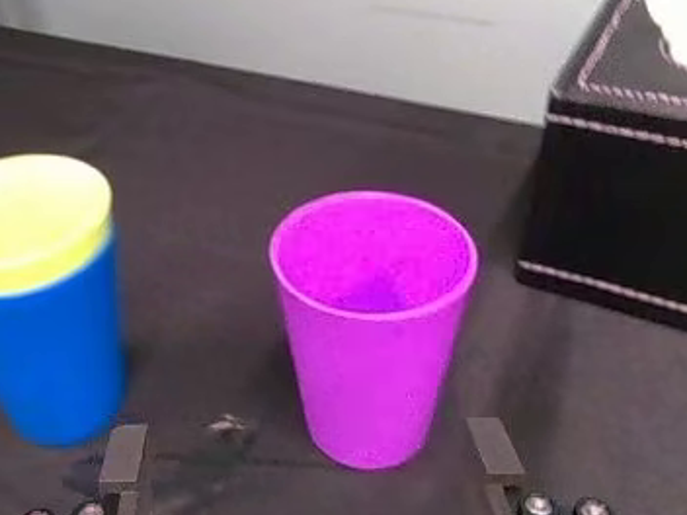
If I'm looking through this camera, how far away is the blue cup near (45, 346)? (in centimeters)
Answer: From the viewpoint of this photo, the blue cup near (45, 346) is 24.7 cm away.
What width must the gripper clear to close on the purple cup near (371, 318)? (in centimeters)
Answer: The purple cup near (371, 318) measures 5.5 cm across.
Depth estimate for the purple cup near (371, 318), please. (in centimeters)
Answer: Relative to the camera, the purple cup near (371, 318) sits at a depth of 21.6 cm.
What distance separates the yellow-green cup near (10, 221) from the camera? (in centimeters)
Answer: The yellow-green cup near (10, 221) appears at a camera distance of 28.2 cm.
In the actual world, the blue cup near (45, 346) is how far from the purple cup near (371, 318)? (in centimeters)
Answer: Going straight from the blue cup near (45, 346) to the purple cup near (371, 318) covers 10.5 cm.
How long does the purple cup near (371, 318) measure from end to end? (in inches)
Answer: Along its longest axis, the purple cup near (371, 318) measures 3.6 in.
